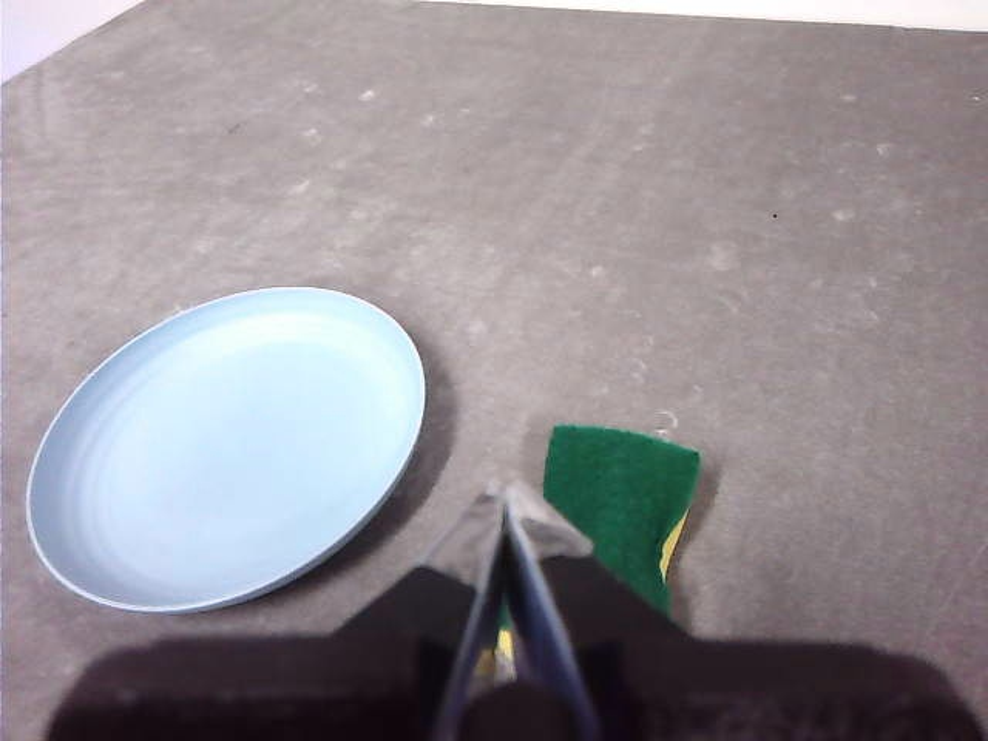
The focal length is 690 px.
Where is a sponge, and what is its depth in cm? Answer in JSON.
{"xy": [622, 485], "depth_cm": 29.2}
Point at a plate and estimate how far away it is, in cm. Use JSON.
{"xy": [232, 446], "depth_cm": 36.9}
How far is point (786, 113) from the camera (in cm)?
52.8
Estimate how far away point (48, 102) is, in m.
0.699
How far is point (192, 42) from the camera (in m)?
0.758
